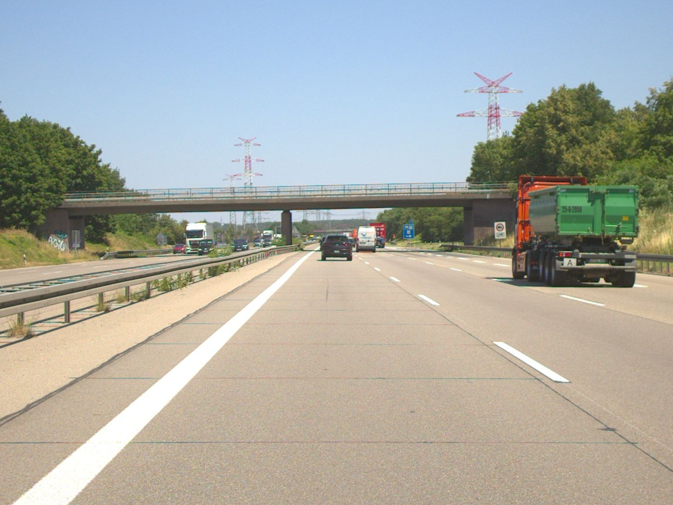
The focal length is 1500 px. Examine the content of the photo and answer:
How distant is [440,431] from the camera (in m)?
11.7

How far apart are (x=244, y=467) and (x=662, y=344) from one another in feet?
40.6

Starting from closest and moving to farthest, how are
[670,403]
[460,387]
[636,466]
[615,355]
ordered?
[636,466]
[670,403]
[460,387]
[615,355]

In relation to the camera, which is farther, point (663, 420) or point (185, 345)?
point (185, 345)

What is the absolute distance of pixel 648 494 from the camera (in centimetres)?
899

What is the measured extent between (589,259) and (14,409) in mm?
34062

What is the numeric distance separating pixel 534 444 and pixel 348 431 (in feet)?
4.93

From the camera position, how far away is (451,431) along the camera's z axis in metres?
11.7

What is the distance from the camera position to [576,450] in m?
10.9

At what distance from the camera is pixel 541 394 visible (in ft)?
47.8

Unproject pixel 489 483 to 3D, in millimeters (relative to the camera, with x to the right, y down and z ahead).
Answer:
(955, 1427, 9373)

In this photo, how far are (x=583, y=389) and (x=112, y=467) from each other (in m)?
6.56

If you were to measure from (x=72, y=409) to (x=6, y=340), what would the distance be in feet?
30.0

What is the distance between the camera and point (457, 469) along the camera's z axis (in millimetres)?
9886

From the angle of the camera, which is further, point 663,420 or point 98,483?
point 663,420

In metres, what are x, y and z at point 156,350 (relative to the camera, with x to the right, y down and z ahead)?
(-2.34, 1.26, 19.62)

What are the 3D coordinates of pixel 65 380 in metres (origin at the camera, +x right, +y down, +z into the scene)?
(-2.80, 1.31, 15.59)

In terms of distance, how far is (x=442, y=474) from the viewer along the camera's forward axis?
973cm

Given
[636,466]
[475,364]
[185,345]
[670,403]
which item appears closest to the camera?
[636,466]

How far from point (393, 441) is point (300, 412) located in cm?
185

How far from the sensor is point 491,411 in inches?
513

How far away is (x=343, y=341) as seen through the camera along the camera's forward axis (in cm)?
2167
